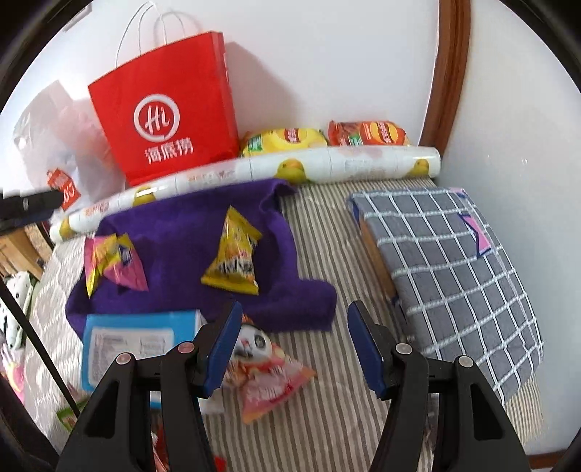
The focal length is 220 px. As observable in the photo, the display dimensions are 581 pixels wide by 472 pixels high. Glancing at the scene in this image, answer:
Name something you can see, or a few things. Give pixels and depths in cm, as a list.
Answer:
- towel (175, 231): 31.1 cm
- yellow packet (236, 257): 22.8 cm
- striped sheet (327, 399): 17.6 cm
- checked cushion (453, 272): 22.9 cm
- pink-orange packet (269, 373): 15.9 cm

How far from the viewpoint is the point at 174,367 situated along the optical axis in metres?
0.061

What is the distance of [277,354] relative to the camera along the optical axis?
164 mm

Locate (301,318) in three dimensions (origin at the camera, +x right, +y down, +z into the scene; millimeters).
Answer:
(6, 71, 216)

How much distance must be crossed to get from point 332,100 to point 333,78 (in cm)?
5.3

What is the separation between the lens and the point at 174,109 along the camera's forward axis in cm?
25.9

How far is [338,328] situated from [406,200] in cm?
20.9

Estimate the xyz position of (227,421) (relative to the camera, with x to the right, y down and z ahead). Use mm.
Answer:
(-65, 167, 160)

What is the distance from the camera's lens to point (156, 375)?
0.059m

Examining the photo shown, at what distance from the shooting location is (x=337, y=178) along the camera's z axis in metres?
0.356

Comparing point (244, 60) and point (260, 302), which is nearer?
point (260, 302)

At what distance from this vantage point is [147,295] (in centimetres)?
24.3

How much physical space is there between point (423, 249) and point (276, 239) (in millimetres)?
181

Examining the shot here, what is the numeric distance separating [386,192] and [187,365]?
32.4cm

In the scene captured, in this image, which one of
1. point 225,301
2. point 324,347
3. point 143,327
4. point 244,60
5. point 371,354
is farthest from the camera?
point 244,60

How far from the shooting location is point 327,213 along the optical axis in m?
0.334

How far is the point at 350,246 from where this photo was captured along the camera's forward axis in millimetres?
294

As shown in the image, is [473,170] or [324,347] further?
[473,170]
